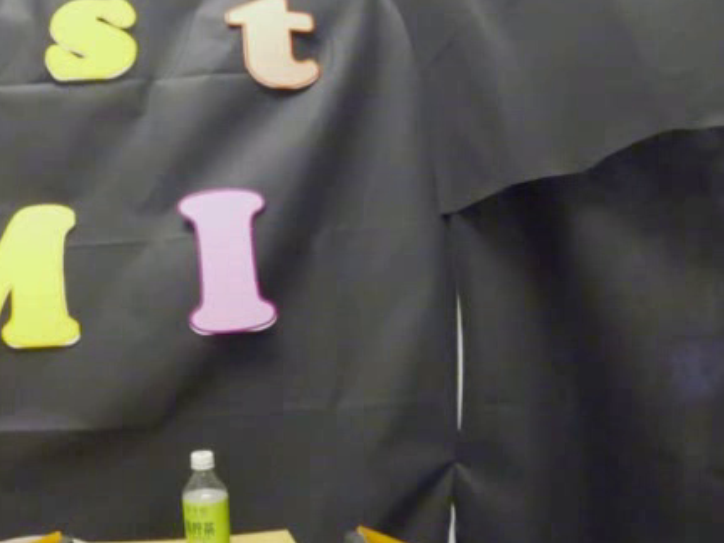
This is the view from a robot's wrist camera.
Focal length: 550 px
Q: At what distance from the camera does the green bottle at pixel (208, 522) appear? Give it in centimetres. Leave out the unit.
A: 58.3
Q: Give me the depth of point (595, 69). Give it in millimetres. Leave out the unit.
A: 709
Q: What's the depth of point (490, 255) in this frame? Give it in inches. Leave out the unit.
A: 38.4
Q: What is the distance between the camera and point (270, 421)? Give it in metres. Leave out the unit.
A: 0.942
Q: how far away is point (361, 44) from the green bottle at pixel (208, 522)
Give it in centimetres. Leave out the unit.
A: 108.9
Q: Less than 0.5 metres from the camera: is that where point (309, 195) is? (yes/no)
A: no
